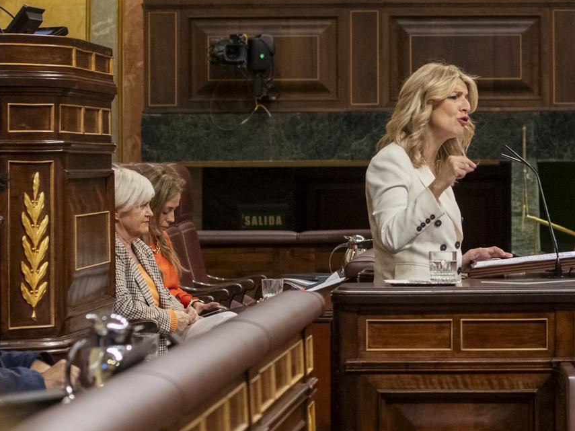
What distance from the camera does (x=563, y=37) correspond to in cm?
801

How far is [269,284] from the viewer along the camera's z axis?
5251 millimetres

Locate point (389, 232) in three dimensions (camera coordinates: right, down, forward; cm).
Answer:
(27, 4, 390)

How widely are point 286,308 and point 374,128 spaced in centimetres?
532

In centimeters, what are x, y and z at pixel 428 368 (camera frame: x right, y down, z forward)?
(38, 41, 399)

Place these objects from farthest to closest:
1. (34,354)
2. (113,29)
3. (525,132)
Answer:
(113,29) → (525,132) → (34,354)

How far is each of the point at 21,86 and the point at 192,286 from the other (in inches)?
70.5

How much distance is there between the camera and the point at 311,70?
8106mm

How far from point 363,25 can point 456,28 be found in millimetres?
506

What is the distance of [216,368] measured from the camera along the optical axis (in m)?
2.01

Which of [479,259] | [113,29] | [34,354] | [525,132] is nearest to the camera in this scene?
[34,354]

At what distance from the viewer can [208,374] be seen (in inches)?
76.6

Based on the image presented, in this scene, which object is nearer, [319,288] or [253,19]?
[319,288]

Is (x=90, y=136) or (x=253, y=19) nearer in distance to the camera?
(x=90, y=136)

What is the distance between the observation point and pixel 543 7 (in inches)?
316

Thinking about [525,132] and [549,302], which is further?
[525,132]

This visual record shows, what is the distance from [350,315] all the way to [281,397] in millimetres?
1177

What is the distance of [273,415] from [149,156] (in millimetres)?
5428

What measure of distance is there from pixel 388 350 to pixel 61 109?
1194 mm

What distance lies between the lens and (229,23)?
8.15 m

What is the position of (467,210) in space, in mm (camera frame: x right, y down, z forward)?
(1138, -30, 9352)

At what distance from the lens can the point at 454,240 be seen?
398 cm

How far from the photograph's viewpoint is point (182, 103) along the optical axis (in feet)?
26.8
